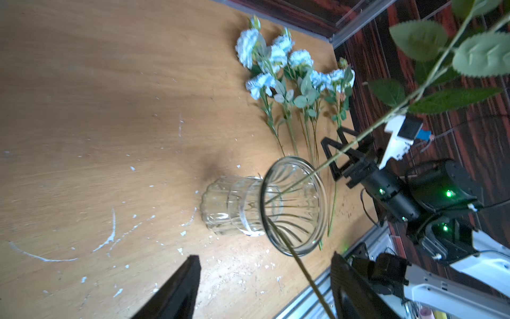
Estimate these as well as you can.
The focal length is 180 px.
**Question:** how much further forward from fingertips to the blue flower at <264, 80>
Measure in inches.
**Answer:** 15.6in

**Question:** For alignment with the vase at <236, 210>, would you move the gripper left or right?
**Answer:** left

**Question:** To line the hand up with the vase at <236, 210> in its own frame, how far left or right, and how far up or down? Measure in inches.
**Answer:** 1.3in to the left / 2.8in down

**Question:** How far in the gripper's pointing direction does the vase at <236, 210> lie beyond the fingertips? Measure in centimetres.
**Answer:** 12.0cm

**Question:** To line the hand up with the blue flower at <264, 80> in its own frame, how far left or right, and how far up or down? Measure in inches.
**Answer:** 0.3in to the right / 2.3in up

